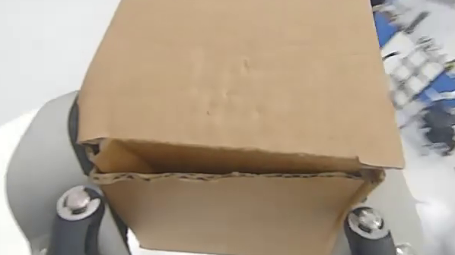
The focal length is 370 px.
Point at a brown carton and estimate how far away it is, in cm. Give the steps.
Pixel: (237, 113)
Edge pixels: (79, 104), (394, 118)
Apparent span = √((394 - 79)² + (118 - 104)²) = 315 px
Physical span ≈ 7.8 cm
Distance from the camera = focal length · physical span / apparent span = 370 · 7.8 / 315 = 9.2 cm
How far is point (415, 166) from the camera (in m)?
4.696
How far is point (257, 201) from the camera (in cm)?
9.7
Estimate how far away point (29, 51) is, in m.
1.846
